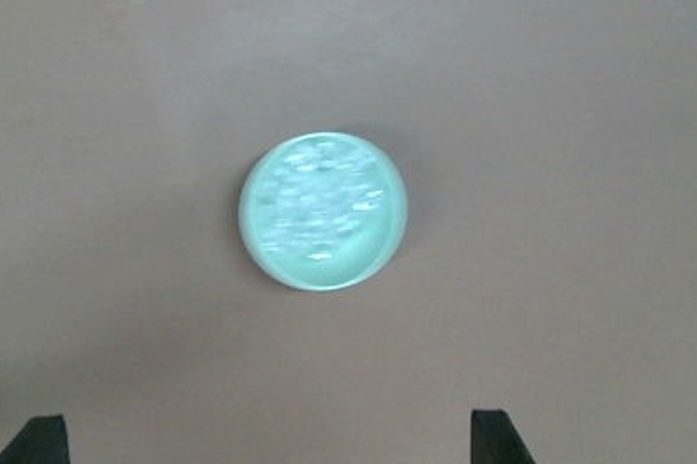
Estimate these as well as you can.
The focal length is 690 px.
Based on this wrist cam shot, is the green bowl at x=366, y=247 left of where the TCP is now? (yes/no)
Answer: no
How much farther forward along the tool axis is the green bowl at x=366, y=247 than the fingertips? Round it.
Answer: roughly 0.43 metres
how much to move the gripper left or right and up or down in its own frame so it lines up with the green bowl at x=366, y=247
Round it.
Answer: right by 0.06 metres; down by 0.05 metres
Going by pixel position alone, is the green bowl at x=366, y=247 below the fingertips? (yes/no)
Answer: no
